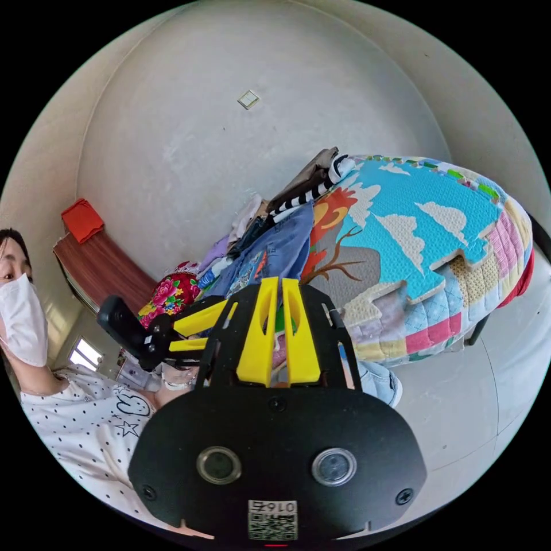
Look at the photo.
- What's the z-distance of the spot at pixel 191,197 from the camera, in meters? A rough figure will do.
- 1.04 meters
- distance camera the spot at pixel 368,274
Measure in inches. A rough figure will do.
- 8 inches
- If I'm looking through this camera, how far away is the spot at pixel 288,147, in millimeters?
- 791 millimeters
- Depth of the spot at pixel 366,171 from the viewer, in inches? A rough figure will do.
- 16 inches
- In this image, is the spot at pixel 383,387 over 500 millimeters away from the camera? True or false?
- False
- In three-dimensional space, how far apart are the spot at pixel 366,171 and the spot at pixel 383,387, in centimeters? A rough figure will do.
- 64 centimeters
